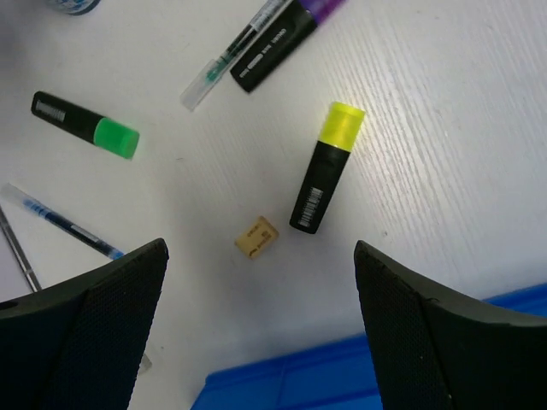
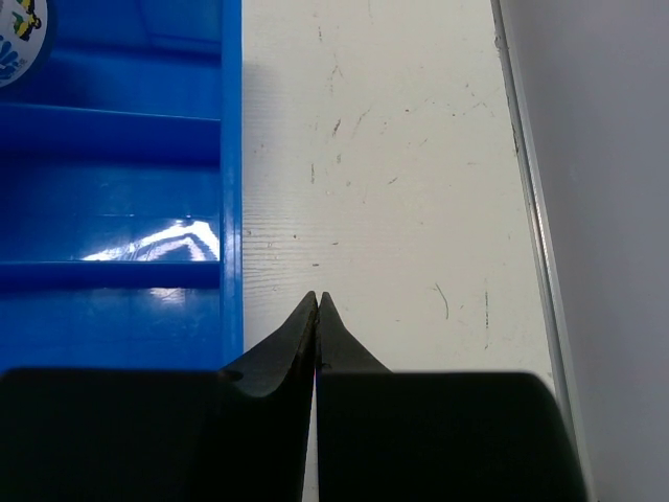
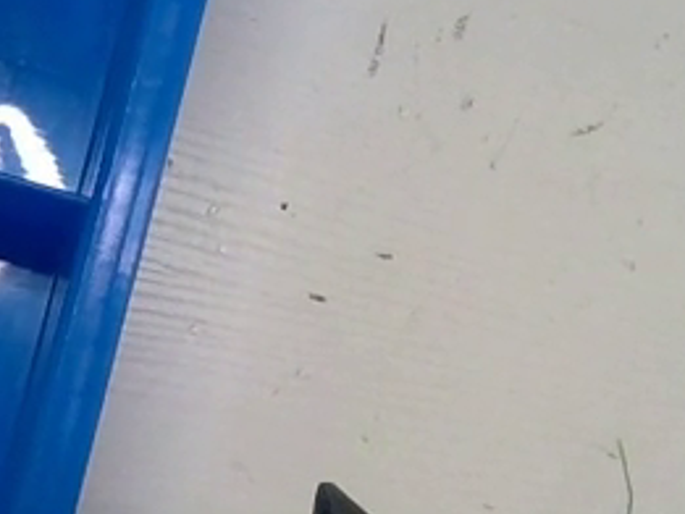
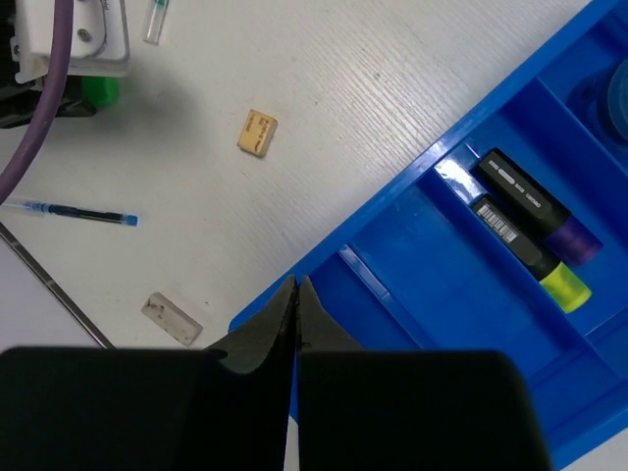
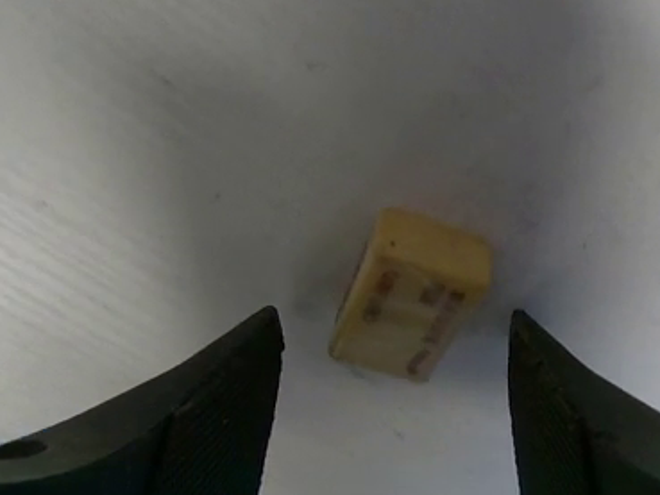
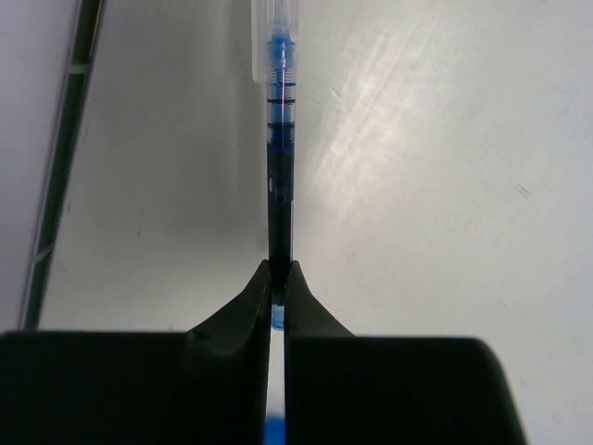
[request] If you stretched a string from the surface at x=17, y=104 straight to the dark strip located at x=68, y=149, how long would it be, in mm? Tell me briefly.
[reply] Around 24 mm.
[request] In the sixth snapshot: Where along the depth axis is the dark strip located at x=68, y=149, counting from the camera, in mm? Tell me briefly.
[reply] It's about 158 mm away.
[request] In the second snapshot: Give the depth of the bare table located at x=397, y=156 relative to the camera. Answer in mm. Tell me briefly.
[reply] 326 mm from the camera.
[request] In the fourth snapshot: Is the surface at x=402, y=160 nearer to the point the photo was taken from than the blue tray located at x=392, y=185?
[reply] No.
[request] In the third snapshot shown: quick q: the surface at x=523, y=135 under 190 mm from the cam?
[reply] No.
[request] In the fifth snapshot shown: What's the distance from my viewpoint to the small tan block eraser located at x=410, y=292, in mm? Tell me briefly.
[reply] 128 mm or so.
